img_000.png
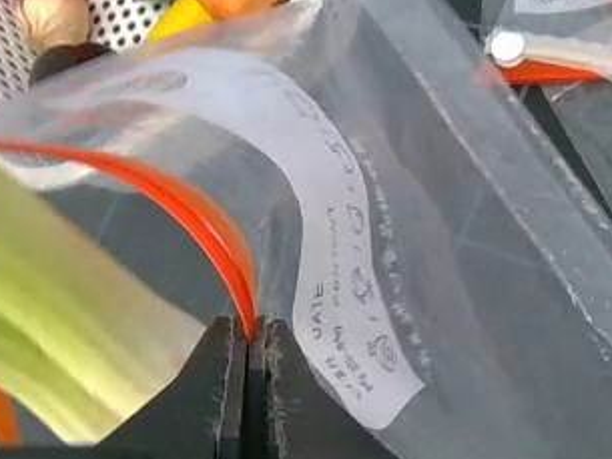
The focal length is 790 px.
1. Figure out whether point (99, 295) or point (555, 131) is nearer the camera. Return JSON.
{"value": "point (99, 295)"}
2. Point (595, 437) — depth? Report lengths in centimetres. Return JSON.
{"value_cm": 31.6}
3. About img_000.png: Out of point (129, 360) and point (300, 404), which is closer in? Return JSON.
{"value": "point (300, 404)"}
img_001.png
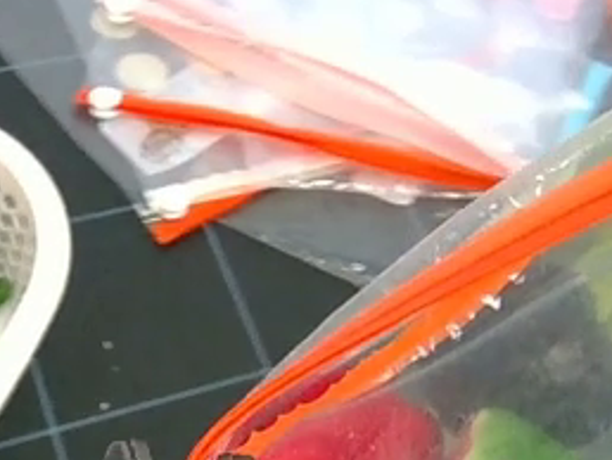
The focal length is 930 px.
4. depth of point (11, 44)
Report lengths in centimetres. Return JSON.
{"value_cm": 51.9}
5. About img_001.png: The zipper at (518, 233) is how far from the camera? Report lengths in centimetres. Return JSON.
{"value_cm": 17.9}
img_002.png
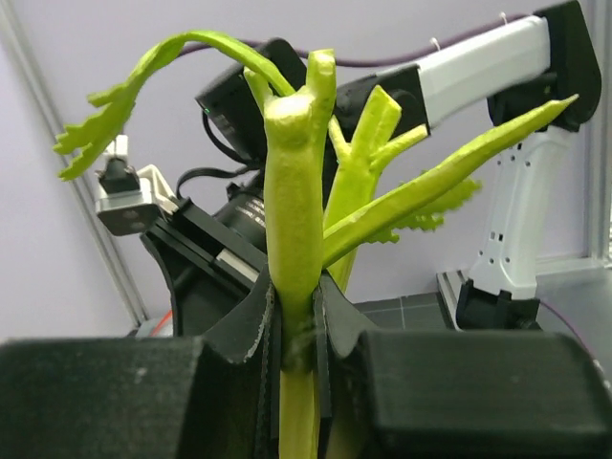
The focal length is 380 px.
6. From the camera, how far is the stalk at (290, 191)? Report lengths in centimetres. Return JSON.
{"value_cm": 10.0}
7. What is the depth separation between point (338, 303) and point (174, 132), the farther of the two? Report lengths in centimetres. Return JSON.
{"value_cm": 65.6}
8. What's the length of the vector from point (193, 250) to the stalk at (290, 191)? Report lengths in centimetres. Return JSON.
{"value_cm": 14.0}
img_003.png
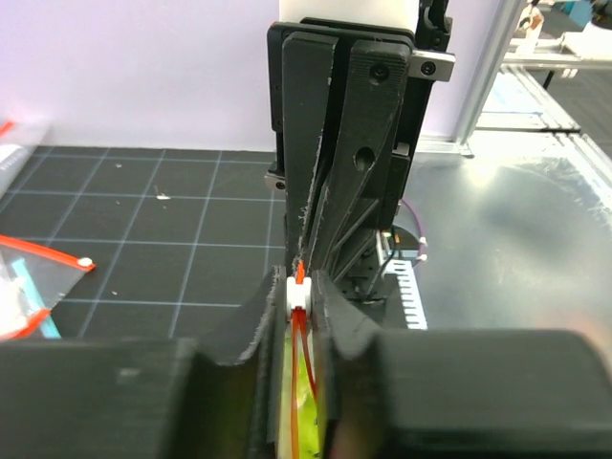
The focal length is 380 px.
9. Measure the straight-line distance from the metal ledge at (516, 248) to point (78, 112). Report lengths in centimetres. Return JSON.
{"value_cm": 83.7}
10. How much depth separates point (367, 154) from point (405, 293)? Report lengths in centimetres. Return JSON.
{"value_cm": 35.8}
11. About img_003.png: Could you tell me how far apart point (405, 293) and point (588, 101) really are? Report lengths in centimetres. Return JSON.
{"value_cm": 302.0}
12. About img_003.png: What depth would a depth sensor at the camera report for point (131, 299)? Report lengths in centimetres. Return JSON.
{"value_cm": 48.9}
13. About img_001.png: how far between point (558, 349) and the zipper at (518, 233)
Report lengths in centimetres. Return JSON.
{"value_cm": 4.3}
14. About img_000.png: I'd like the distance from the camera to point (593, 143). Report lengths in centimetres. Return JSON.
{"value_cm": 36.6}
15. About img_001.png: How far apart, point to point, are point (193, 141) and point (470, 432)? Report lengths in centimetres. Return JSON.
{"value_cm": 32.5}
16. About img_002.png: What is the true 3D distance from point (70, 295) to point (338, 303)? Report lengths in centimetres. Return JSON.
{"value_cm": 84.3}
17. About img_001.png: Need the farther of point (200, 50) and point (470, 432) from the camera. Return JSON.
{"value": "point (200, 50)"}
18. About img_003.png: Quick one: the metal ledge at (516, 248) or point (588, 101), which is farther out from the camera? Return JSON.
{"value": "point (588, 101)"}
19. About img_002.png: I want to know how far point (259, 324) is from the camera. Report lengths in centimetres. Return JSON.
{"value_cm": 8.8}
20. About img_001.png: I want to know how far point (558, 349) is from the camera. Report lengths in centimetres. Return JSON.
{"value_cm": 21.0}
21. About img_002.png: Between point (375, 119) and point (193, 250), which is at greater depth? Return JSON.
{"value": "point (193, 250)"}
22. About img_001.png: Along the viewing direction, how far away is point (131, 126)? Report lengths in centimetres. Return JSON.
{"value_cm": 49.8}
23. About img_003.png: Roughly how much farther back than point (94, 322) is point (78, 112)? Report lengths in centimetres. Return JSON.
{"value_cm": 27.5}
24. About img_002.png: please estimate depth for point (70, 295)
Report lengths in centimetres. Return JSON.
{"value_cm": 77.1}
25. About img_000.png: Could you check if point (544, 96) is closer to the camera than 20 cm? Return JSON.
{"value": false}
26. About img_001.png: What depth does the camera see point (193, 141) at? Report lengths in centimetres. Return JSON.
{"value_cm": 49.9}
